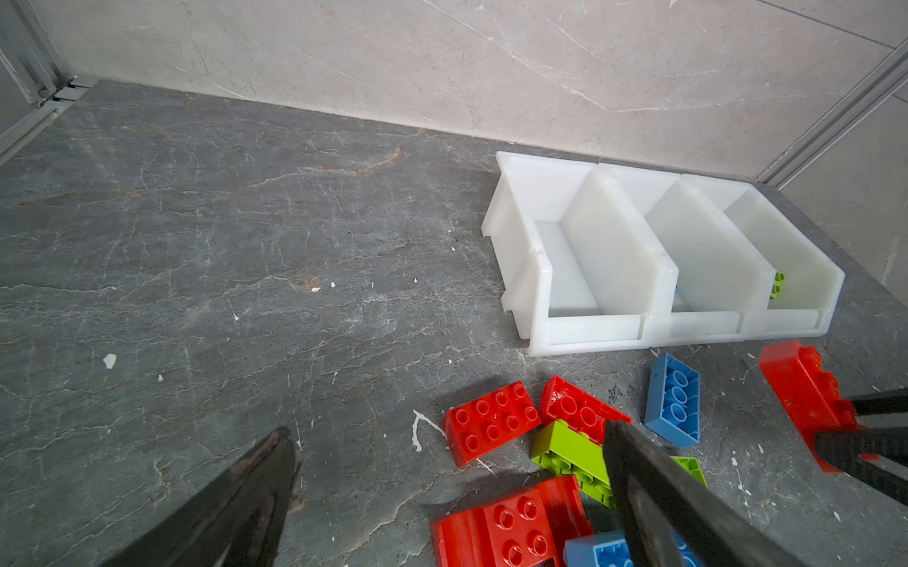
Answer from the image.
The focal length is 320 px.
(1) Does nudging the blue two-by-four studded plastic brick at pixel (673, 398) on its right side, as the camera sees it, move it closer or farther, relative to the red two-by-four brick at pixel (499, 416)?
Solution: closer
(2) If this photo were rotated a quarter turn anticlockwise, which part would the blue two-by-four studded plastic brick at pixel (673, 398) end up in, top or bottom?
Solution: top
